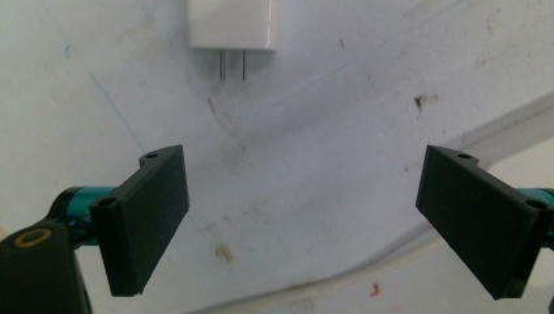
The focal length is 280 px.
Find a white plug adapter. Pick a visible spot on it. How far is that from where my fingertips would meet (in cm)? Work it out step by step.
Where the fingertips would meet: pixel (302, 173), depth ≈ 11.2 cm
White plug adapter: pixel (233, 24), depth ≈ 15.9 cm
Forward = object depth - fingertip depth = 15.9 - 11.2 = 4.7 cm
Right of the fingertips ≈ -3.5 cm
Down from the fingertips ≈ -8.1 cm
Straight-line distance = √(forward² + right² + down²) = √(4.7² + (-3.5)² + (-8.1)²) = 10.0 cm
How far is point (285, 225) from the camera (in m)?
0.194
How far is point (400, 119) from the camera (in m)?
0.171
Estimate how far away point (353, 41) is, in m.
0.162
